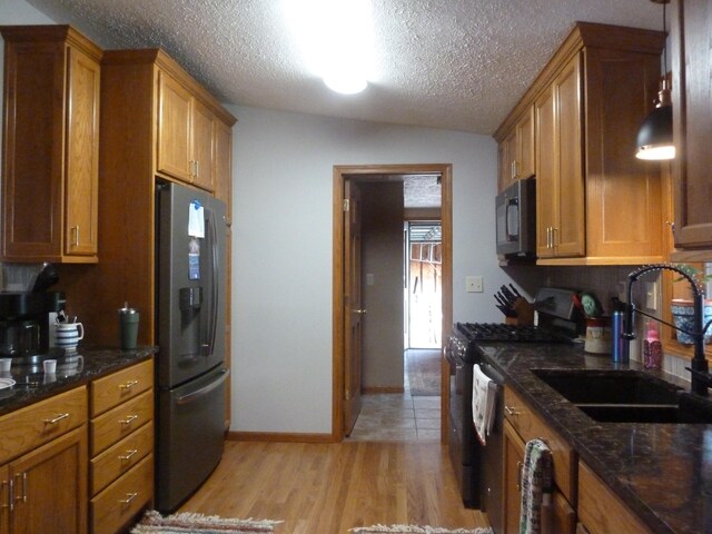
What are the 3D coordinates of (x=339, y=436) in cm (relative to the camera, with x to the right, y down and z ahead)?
(-12, 121, 335)

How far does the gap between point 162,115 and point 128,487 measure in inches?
69.9

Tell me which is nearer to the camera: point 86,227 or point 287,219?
point 86,227

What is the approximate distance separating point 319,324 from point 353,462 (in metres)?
0.94

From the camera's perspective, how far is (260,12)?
207 centimetres

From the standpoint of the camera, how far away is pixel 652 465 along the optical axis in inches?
37.7

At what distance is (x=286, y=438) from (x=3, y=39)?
2801mm

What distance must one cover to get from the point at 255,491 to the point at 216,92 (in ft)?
8.35

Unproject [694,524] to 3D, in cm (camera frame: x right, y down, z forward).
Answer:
(53, 40, 73)

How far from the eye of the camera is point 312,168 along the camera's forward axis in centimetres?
338

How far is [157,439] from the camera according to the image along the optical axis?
2322mm

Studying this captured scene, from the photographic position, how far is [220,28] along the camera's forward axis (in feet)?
7.44

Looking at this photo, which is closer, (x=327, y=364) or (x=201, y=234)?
(x=201, y=234)

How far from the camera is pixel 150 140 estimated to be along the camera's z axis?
7.53ft

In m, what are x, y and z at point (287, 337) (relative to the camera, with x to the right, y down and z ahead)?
(-0.49, 0.51, 3.37)

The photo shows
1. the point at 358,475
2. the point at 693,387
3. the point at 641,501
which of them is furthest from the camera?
the point at 358,475

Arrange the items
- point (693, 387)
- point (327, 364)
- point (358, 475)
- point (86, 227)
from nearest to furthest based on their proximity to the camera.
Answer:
point (693, 387) < point (86, 227) < point (358, 475) < point (327, 364)

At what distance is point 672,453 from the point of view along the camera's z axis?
1.03m

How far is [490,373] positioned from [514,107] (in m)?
1.60

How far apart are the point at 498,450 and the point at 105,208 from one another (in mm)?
2159

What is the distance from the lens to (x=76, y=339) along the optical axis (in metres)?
2.14

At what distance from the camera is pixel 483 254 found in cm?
333
